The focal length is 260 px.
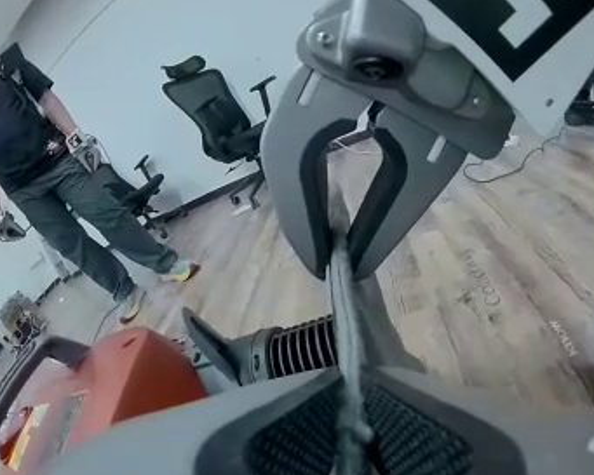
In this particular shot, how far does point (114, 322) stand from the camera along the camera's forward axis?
4.660ft

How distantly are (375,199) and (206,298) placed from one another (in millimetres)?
1154

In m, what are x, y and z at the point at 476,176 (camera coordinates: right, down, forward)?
(0.776, -0.277, 0.968)

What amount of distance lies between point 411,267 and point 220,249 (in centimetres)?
116.2

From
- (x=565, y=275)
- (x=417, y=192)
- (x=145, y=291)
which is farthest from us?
(x=145, y=291)

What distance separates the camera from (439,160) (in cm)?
11.6

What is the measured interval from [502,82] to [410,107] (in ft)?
0.136

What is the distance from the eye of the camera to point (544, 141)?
91.1cm

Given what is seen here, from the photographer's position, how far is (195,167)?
2.753 meters

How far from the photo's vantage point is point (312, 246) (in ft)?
0.491

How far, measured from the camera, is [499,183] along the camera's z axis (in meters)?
0.852

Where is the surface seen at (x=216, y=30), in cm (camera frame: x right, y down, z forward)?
(-76.5, -182.7, 198.4)

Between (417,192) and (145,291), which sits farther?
(145,291)

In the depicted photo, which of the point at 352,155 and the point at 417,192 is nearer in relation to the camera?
the point at 417,192

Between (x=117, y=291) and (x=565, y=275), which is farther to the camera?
(x=117, y=291)

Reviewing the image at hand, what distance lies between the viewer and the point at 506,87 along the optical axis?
0.068 meters

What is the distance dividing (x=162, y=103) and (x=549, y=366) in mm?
3222

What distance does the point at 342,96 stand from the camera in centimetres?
10.8

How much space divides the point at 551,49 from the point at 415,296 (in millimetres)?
677

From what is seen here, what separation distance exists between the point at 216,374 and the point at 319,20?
20.7 cm

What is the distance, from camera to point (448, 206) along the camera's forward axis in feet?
2.946

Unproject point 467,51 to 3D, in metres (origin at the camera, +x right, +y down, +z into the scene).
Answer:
(0.055, -0.065, 0.067)

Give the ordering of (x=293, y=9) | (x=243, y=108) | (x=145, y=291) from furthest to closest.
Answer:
(x=243, y=108), (x=293, y=9), (x=145, y=291)
